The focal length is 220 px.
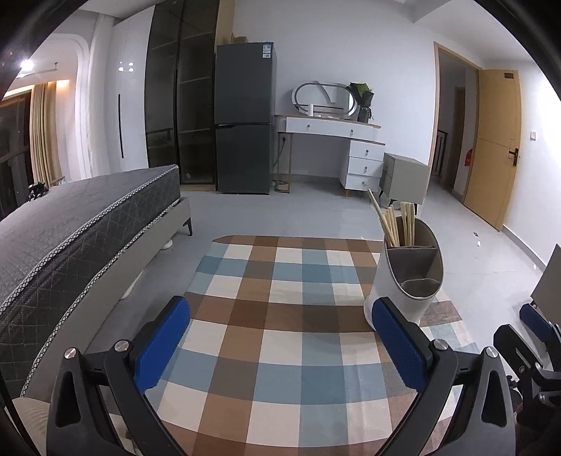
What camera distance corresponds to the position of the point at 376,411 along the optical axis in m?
0.201

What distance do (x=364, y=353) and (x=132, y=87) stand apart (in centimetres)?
270.7

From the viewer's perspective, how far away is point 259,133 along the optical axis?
5.367 ft

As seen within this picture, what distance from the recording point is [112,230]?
59.9cm

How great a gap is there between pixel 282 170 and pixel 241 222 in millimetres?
1025

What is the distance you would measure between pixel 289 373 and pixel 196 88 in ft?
7.001

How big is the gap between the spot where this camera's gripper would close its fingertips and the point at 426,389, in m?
0.100

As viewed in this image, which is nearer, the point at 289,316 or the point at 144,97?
the point at 289,316

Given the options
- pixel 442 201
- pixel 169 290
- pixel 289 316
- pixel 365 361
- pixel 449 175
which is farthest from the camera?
pixel 449 175

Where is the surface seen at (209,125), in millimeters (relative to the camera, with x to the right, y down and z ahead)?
(-632, -1031, 1692)

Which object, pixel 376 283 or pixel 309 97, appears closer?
pixel 376 283

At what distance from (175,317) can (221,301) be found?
1.015 ft

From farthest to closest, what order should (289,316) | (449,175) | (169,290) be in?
1. (449,175)
2. (169,290)
3. (289,316)

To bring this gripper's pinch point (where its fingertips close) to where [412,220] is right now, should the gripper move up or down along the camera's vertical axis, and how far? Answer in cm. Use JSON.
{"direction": "up", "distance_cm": 6.6}

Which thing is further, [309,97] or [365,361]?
[309,97]

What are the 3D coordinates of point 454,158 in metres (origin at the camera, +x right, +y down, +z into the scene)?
(3.197, -1.476, 2.778)

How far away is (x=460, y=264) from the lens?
105.5 cm

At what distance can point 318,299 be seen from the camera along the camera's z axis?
1.303 ft

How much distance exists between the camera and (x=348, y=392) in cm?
23.4

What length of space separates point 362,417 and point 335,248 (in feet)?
1.357

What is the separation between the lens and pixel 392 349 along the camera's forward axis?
0.080m

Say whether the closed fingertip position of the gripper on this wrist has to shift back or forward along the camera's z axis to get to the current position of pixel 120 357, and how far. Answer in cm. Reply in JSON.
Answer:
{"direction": "back", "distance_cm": 7.7}

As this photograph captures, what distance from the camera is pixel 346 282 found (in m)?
0.440

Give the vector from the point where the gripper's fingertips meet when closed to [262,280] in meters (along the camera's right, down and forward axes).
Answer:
(-0.036, 0.049, 0.312)

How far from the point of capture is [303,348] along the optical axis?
30.3 centimetres

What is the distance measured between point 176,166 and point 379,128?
5.448ft

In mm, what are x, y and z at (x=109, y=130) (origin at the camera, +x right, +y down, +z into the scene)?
(-1951, -1248, 1663)
